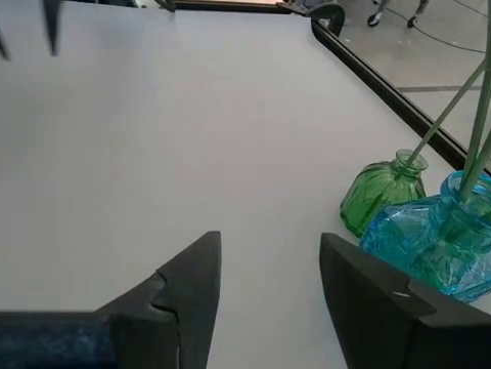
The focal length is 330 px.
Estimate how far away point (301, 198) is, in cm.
33.2
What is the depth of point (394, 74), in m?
2.796
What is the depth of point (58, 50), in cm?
44.1
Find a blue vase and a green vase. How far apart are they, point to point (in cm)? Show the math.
Blue vase: at (430, 235), depth ≈ 19.0 cm
Green vase: at (387, 185), depth ≈ 28.1 cm
Gap across the image ≈ 3.3 cm
Depth gap = 28.1 − 19.0 = 9.1 cm
Distance = √(gap across the image² + depth gap²) = √(3.3² + 9.1²) = 9.7 cm
